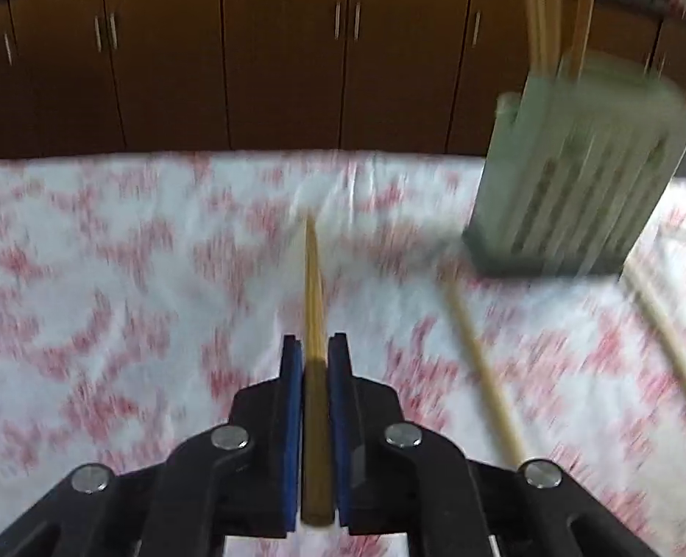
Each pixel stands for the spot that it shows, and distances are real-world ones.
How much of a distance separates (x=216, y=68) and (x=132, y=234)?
3.767 feet

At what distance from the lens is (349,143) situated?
1.46 metres

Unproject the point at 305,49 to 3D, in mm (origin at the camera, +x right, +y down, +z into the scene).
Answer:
(-107, -681, 1225)

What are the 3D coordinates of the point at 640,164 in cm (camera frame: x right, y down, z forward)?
(18.4, -6.5, 22.8)

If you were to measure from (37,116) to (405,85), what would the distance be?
128.4 cm

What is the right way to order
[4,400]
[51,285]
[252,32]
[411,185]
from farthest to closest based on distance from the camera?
[252,32], [411,185], [51,285], [4,400]

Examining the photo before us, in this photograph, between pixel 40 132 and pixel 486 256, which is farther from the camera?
pixel 40 132

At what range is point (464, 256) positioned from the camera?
304mm

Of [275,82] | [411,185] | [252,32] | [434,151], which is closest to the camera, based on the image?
[411,185]

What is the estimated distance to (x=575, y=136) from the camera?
0.696 feet

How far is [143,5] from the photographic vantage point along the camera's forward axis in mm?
1061

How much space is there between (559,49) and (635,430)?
0.679 ft

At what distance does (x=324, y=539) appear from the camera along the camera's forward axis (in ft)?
0.55

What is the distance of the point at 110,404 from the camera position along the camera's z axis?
20.0 cm

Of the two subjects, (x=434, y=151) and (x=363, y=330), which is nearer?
(x=363, y=330)

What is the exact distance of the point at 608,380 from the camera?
23.3cm

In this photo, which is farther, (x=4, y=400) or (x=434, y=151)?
(x=434, y=151)

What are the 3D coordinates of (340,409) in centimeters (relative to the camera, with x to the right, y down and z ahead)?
(0.0, 2.6, 8.7)

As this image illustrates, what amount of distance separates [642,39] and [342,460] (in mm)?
1790

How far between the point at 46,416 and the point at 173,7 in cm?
128.9

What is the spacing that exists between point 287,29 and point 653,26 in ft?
4.31

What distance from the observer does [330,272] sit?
284 mm

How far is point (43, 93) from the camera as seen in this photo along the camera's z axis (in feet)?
3.92
